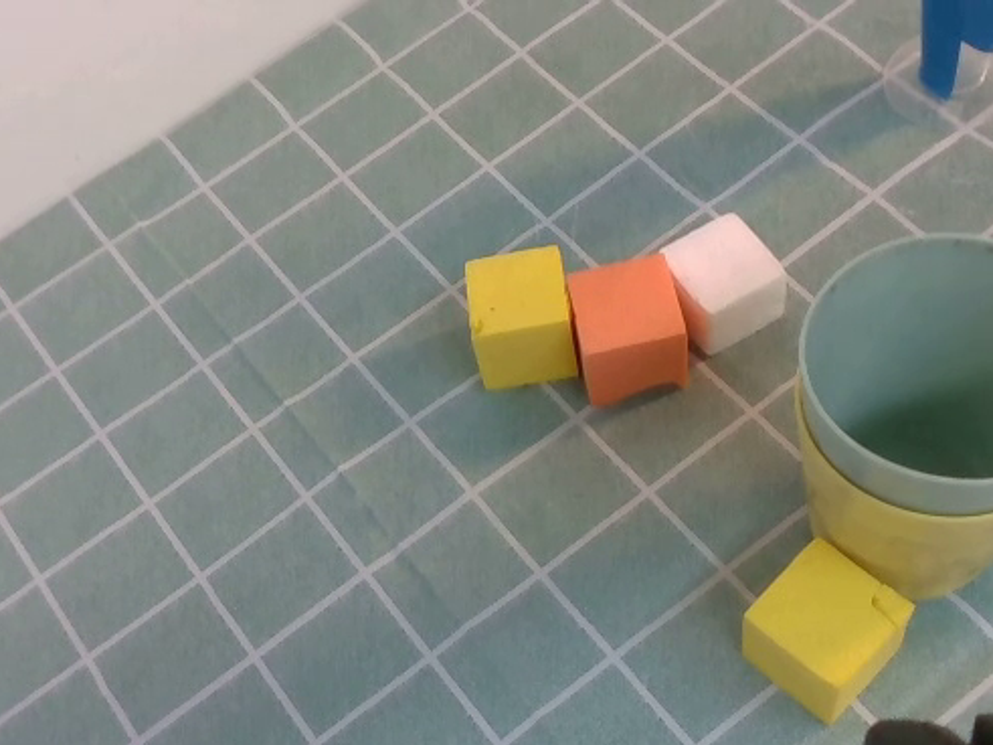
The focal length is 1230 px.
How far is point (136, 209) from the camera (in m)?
0.562
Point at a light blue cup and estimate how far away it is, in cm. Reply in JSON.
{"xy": [957, 363], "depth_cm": 37.9}
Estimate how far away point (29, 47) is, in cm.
52.0
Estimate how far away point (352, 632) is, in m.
0.439
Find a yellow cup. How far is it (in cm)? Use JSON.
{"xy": [921, 555], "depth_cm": 35.4}
